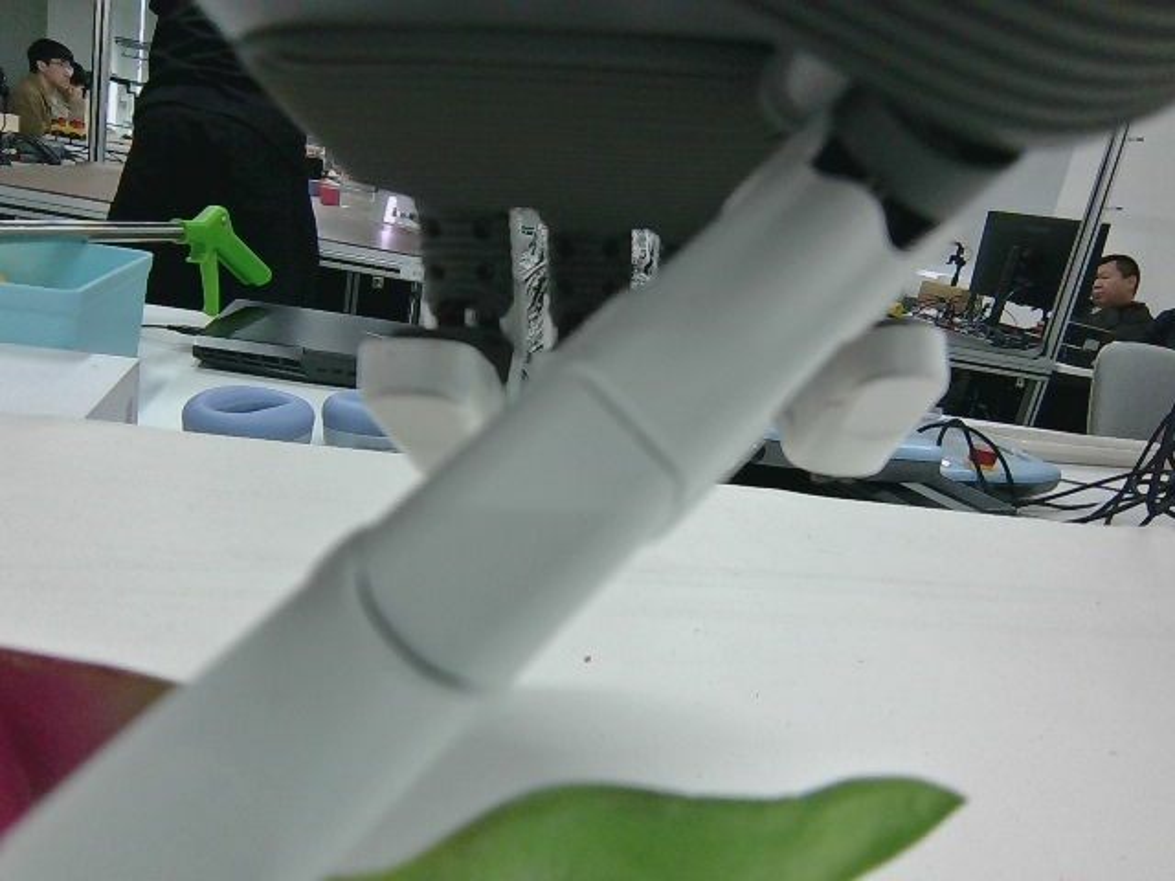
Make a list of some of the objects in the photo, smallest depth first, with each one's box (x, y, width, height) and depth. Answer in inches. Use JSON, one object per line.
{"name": "white box", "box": [0, 343, 140, 81], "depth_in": 20.0}
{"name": "light blue plastic bin", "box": [0, 239, 152, 117], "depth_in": 22.6}
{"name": "blue round cushion", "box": [182, 385, 134, 57], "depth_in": 23.0}
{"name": "blue round cushion", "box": [323, 389, 72, 61], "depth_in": 25.0}
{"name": "black laptop", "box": [193, 299, 220, 88], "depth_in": 33.8}
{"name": "green clamp", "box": [173, 206, 99, 110], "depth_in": 36.6}

